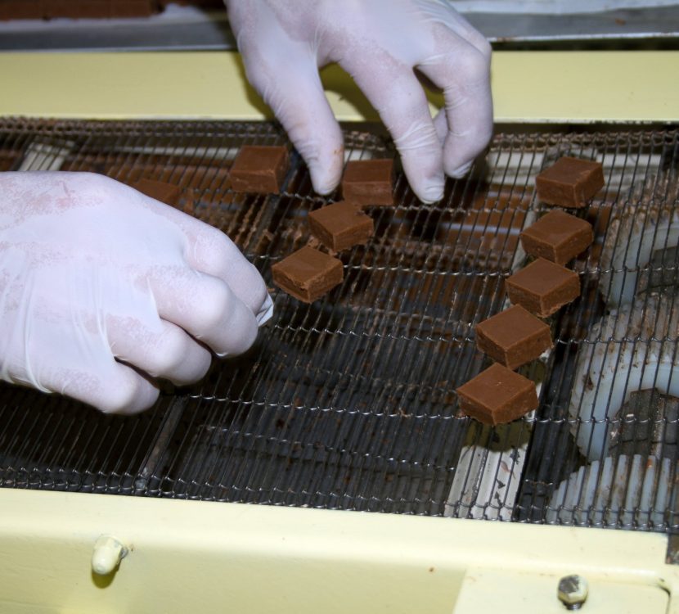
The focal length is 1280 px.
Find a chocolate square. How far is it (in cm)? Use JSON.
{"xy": [497, 395], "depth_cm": 53.9}
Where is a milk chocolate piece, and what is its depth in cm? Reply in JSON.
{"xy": [513, 337], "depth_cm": 55.9}
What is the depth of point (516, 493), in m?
0.534
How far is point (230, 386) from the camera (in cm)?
58.3
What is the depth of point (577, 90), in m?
0.681
